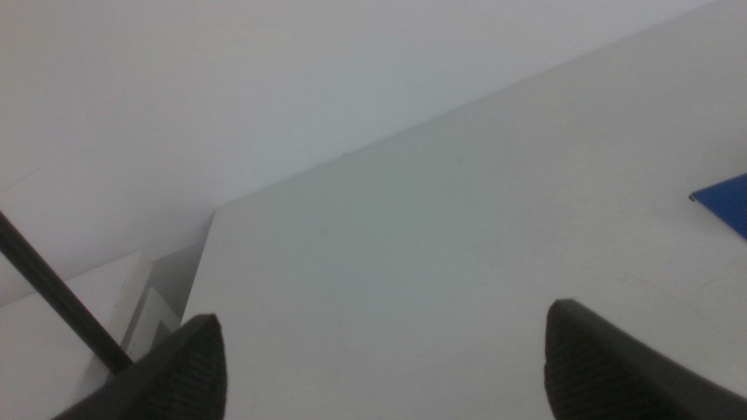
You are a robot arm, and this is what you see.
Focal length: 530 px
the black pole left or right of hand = Left.
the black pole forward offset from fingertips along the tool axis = 26.0 centimeters.
